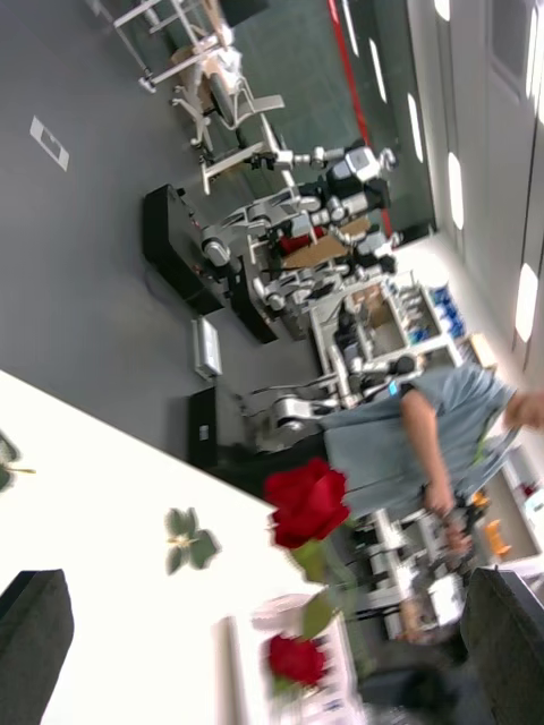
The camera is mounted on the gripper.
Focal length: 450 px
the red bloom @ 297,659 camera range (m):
0.72
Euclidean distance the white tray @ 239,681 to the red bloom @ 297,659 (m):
0.13
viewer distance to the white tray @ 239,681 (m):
0.63
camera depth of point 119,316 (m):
2.15
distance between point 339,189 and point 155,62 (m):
2.74
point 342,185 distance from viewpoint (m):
2.57
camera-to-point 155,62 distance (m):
4.07
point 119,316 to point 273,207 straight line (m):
1.20
